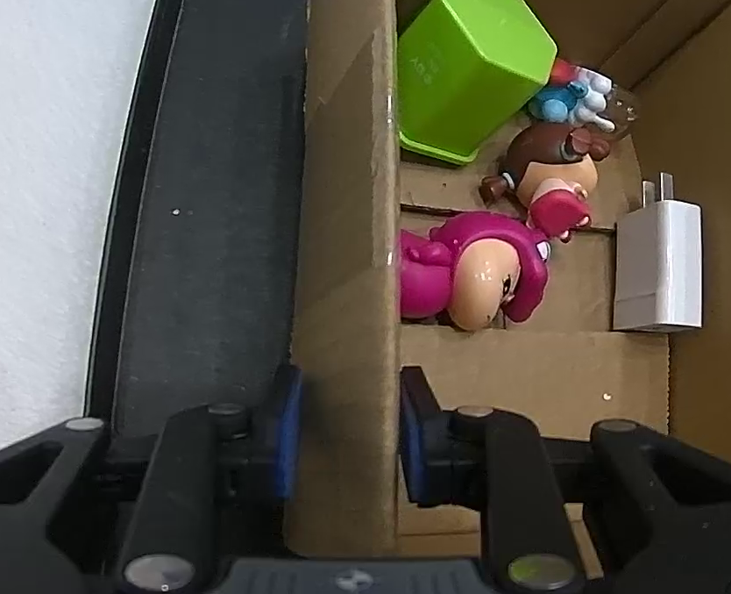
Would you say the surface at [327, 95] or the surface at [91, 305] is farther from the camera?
The surface at [91, 305].
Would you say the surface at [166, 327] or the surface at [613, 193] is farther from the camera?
The surface at [613, 193].
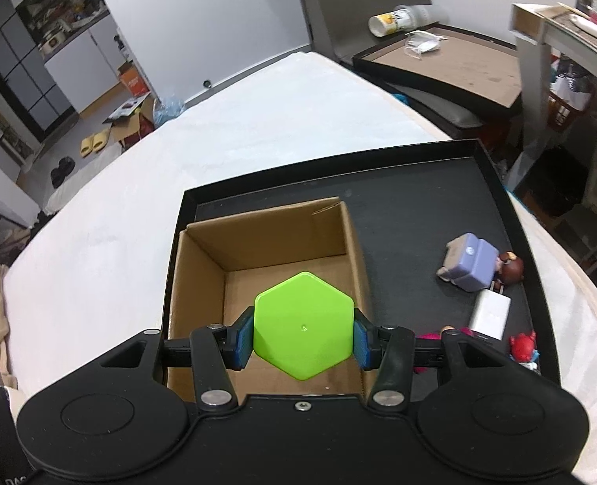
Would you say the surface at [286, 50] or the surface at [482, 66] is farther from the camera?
The surface at [286, 50].
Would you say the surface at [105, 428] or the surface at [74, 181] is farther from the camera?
The surface at [74, 181].
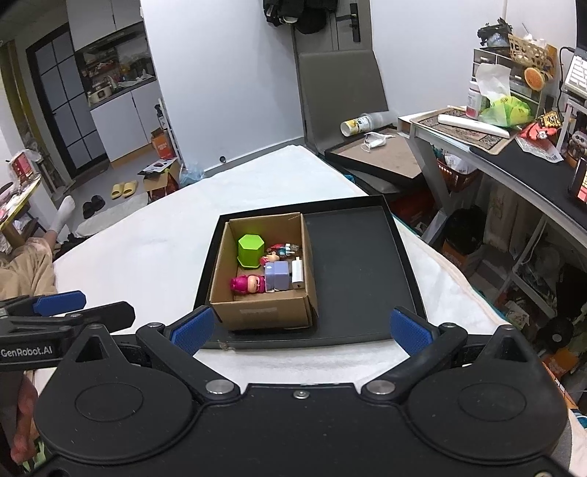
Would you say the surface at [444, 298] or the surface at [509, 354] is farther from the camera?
The surface at [444, 298].
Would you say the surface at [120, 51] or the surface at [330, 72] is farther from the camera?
The surface at [120, 51].
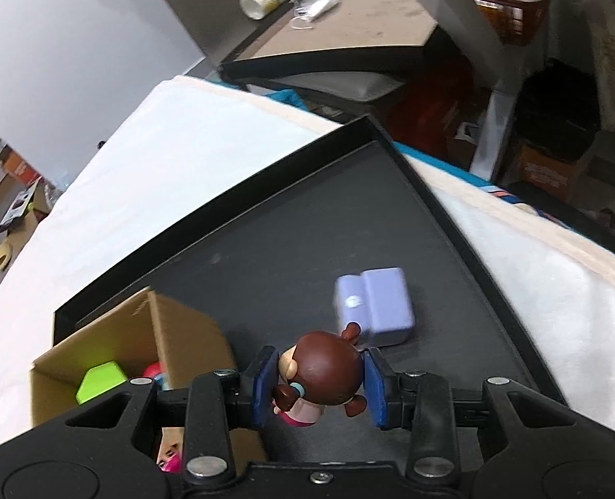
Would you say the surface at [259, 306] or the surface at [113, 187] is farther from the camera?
The surface at [113, 187].
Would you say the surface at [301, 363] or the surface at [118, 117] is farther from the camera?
The surface at [118, 117].
